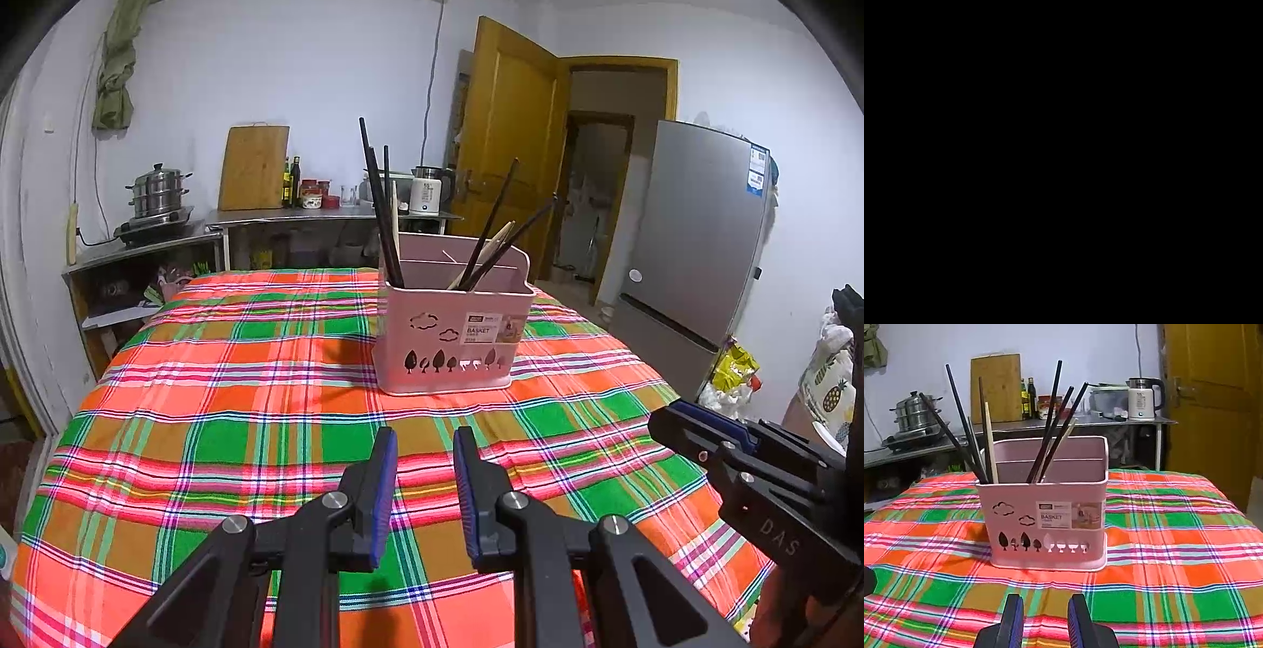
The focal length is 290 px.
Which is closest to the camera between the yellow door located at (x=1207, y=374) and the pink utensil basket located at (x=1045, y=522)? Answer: the pink utensil basket
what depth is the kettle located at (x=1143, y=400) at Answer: 1.45 m
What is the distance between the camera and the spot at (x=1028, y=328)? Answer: 1.64 m
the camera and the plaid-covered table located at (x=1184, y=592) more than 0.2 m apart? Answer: yep
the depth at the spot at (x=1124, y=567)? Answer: 0.32 m
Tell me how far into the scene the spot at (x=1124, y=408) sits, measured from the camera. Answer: 1.65 m
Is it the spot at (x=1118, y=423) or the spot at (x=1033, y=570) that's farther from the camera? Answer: the spot at (x=1118, y=423)
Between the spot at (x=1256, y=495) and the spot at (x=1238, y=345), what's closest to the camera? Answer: the spot at (x=1238, y=345)
